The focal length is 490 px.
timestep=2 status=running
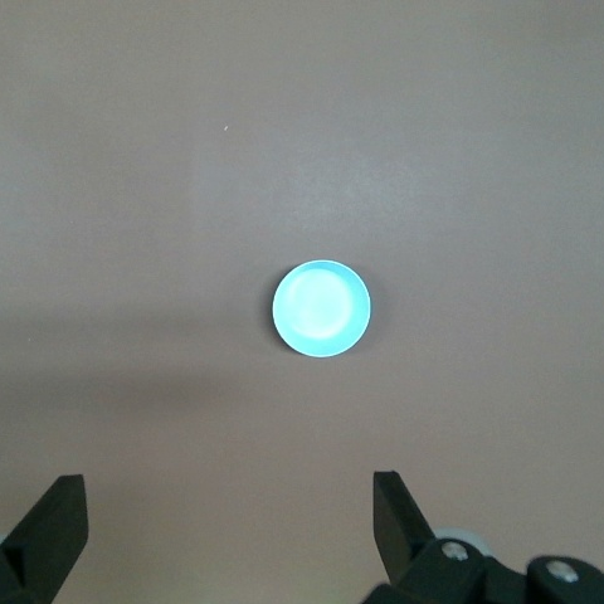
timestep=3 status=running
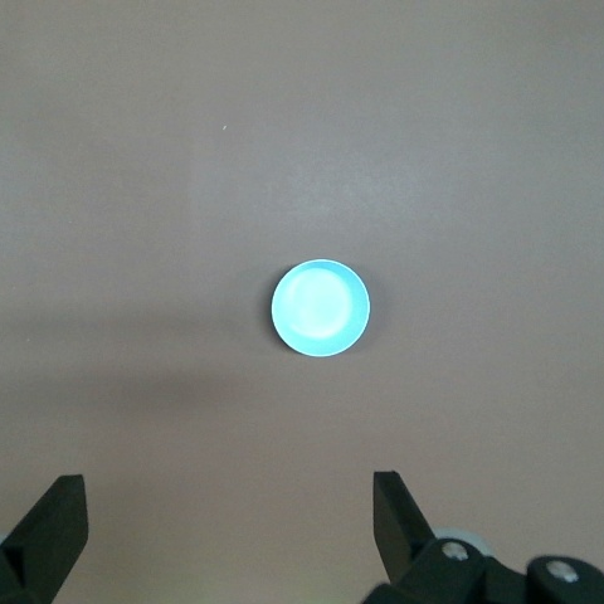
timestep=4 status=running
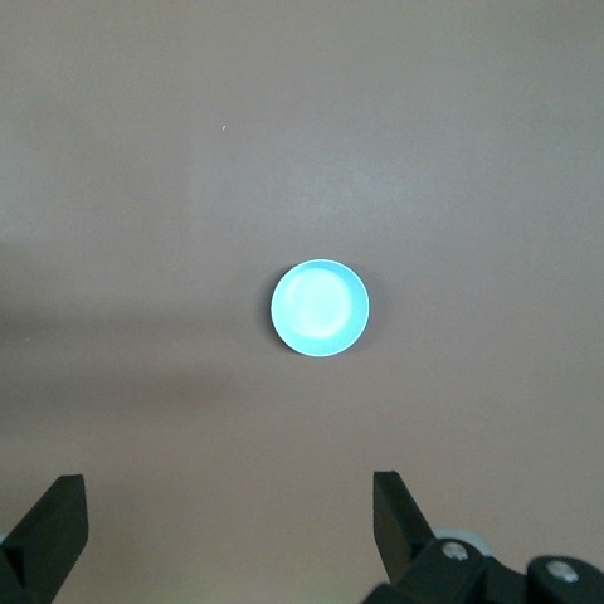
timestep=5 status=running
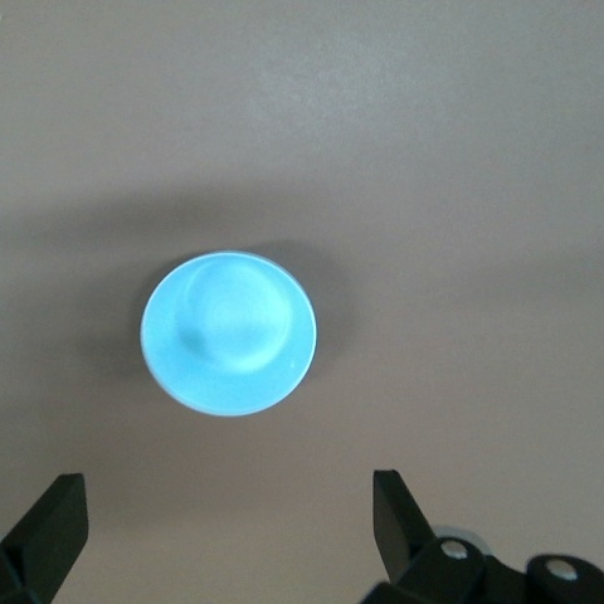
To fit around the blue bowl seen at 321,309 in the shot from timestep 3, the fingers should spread 4.9 inches.
